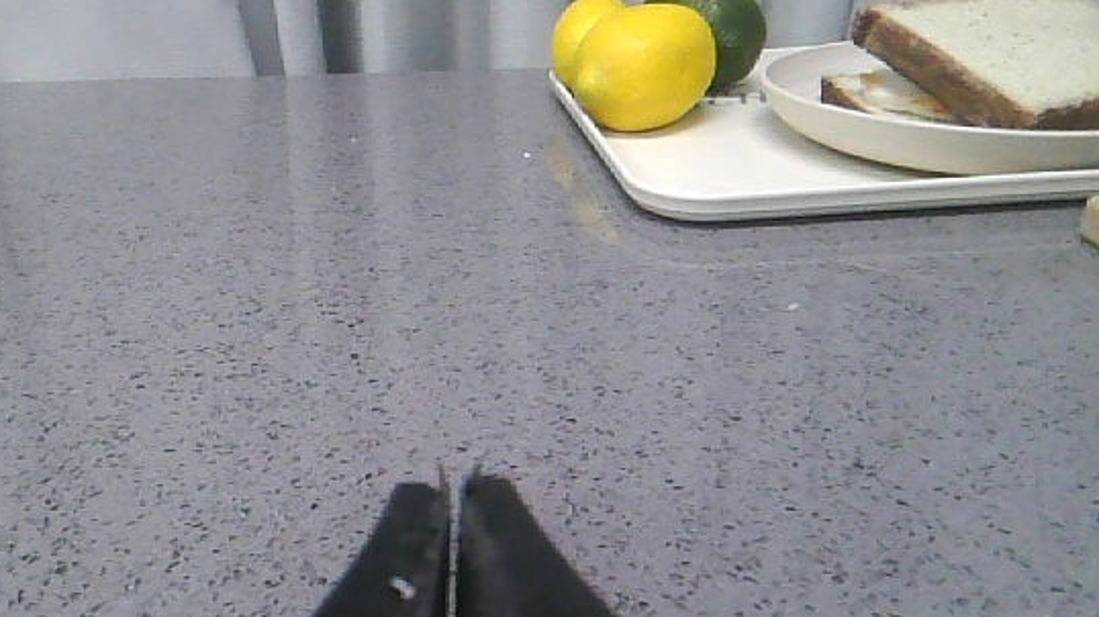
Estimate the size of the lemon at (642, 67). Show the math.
Actual size ≈ 7.2 cm
Edge pixels: (575, 67), (713, 67)
Size in pixels = 713 − 575 = 138 px
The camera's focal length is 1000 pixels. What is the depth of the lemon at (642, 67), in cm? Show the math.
Depth = focal length × actual size ÷ size in pixels = 1000 × 7.2 ÷ 138 = 52.2 cm
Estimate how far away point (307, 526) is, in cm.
24.2
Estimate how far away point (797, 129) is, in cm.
47.9
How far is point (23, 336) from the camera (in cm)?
34.3
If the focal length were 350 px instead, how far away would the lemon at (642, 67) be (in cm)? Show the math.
Depth = focal length × actual size ÷ size in pixels = 350 × 7.2 ÷ 138 = 18.3 cm
